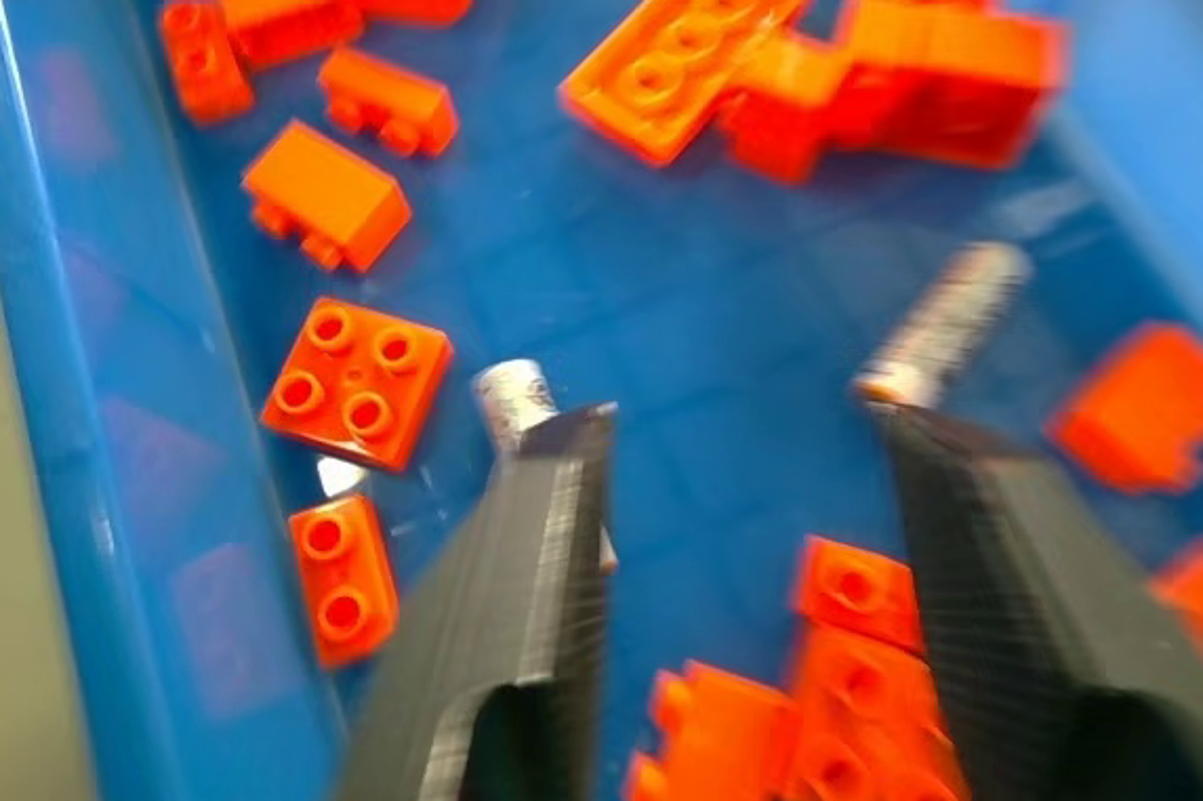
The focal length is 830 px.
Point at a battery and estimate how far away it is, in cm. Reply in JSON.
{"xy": [953, 324], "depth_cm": 17.1}
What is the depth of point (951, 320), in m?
0.172
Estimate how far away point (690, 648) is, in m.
0.151
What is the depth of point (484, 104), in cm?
19.8
